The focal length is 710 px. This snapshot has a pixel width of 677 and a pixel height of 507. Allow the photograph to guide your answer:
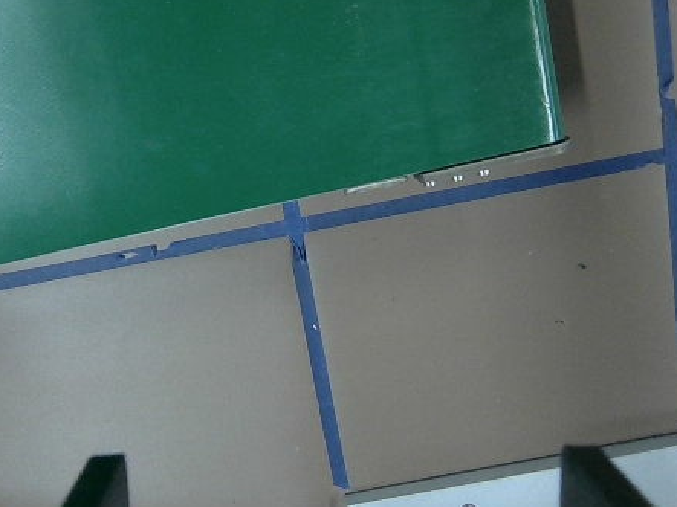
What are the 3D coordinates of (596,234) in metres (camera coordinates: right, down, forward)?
(0.162, -0.012, 0.460)

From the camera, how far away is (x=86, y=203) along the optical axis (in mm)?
357

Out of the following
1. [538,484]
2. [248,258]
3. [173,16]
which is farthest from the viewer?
[538,484]

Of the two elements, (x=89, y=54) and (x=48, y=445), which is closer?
(x=89, y=54)

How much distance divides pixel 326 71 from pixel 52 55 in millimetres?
136

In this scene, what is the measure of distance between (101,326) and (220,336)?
0.077 meters

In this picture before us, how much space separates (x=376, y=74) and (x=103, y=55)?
0.137 m

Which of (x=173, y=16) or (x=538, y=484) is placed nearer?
(x=173, y=16)

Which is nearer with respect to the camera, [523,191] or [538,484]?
[523,191]

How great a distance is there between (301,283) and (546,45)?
0.201 m

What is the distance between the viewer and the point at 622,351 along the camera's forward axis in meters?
0.483

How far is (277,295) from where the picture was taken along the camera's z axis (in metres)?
0.454

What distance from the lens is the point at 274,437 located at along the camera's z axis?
48.0 centimetres

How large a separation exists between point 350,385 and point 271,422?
58 millimetres

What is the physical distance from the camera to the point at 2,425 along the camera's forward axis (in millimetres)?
462

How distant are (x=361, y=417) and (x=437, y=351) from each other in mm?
67

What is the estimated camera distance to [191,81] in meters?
0.347

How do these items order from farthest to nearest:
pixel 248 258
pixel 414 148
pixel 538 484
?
pixel 538 484, pixel 248 258, pixel 414 148

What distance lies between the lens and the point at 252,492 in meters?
0.490

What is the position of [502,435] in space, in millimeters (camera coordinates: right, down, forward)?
(109, 122, 493)

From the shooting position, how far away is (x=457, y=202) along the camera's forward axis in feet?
1.469

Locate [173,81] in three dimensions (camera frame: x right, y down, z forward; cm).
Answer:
(-8.2, -8.6, 34.7)

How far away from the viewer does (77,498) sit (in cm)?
12.5
